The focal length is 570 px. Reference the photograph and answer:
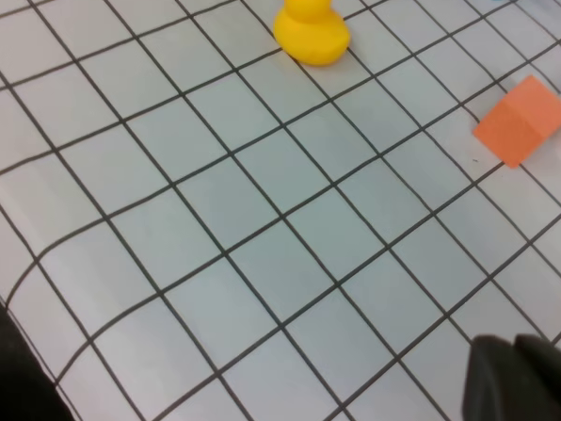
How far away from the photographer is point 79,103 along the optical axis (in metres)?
0.318

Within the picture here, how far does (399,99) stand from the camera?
0.381 metres

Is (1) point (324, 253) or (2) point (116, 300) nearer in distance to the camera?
(2) point (116, 300)

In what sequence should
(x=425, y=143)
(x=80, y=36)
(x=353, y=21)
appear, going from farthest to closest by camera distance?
(x=353, y=21), (x=425, y=143), (x=80, y=36)

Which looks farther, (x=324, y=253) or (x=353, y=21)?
(x=353, y=21)

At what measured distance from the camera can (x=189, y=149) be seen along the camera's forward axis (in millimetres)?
323

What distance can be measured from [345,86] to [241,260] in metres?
0.146

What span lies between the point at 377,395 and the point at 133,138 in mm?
187

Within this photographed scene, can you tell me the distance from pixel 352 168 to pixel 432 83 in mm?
100

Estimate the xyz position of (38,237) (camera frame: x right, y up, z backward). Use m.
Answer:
(-0.118, -0.013, -0.279)

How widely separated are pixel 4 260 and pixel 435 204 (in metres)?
0.239

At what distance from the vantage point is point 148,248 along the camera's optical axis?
28.9 centimetres

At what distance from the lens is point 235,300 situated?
0.940 feet

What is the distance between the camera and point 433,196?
13.81 inches

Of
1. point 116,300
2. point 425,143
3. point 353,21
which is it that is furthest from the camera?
point 353,21

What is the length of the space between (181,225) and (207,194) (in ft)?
0.080

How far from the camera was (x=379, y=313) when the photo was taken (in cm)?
30.4

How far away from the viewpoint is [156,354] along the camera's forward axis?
0.869 ft

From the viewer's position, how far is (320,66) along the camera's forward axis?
37.7cm

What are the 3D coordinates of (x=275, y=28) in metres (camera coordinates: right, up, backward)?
(-0.003, 0.116, -0.371)

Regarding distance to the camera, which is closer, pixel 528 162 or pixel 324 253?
pixel 324 253

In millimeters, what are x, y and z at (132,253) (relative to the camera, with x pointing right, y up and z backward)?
(-74, -22, -285)
